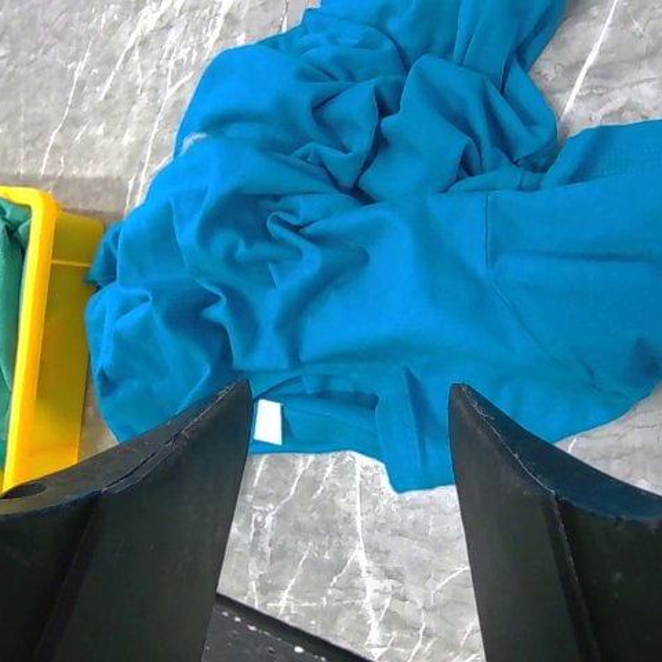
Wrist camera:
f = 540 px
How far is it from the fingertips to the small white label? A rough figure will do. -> 19 centimeters
